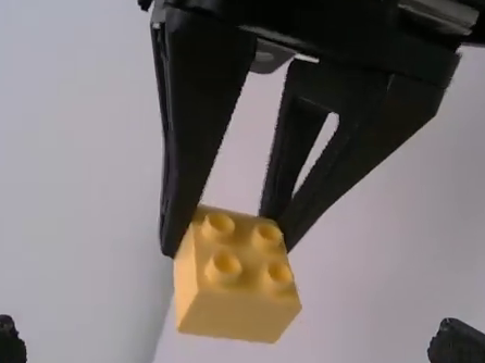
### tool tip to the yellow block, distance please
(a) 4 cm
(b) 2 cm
(b)

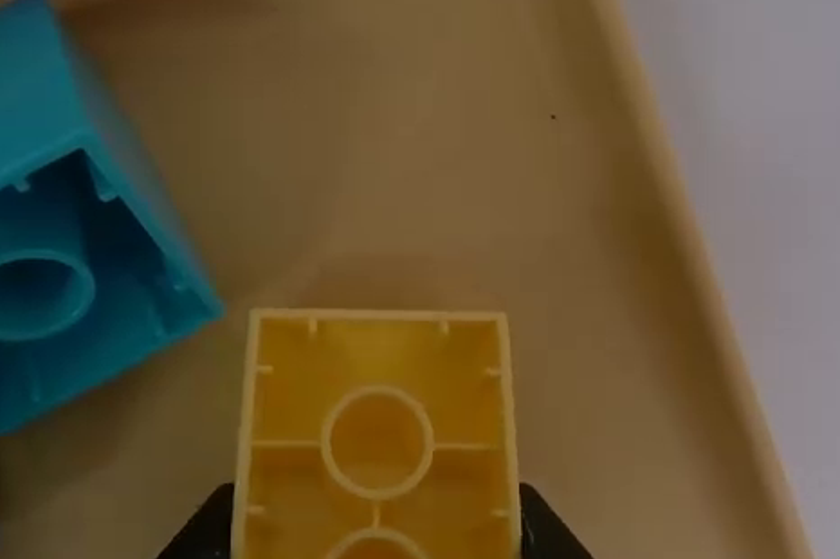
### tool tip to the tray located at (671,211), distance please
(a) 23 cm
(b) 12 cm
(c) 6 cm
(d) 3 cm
(c)

